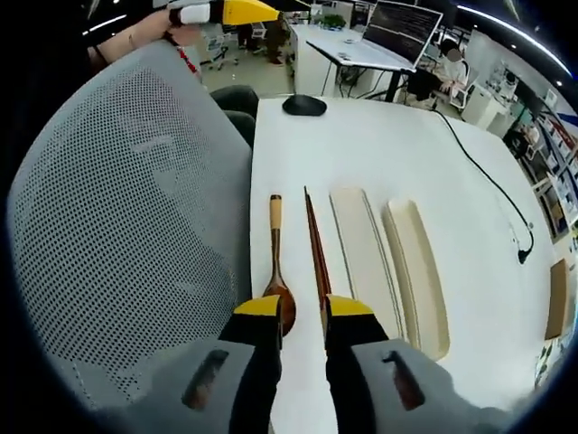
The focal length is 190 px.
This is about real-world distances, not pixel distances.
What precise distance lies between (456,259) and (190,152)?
1.359 feet

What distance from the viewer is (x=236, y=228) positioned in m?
0.257

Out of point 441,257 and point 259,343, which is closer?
point 259,343

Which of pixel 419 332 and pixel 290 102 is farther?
pixel 290 102

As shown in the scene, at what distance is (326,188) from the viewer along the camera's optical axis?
0.289 meters

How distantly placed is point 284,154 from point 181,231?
224mm

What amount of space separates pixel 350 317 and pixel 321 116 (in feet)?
1.357

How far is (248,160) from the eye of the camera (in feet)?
1.083

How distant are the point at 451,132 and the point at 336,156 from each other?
459mm

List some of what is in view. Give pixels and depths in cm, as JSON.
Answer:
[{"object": "brown wooden spoon", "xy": [276, 262], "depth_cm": 22.3}, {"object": "case halves", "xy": [393, 258], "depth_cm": 23.2}, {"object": "dark wooden chopsticks", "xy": [315, 249], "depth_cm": 23.8}]

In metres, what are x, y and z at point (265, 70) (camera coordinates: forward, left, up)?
(2.597, 0.570, 2.444)

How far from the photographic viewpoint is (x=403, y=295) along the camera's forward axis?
20.4 cm

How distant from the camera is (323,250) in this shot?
23.8 cm

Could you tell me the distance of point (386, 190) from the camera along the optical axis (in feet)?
0.956

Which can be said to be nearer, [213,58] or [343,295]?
[343,295]

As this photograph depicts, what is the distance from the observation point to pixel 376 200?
28.0 cm

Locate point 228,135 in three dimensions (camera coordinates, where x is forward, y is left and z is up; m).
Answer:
(0.277, 0.113, 0.124)

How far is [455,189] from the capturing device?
302mm
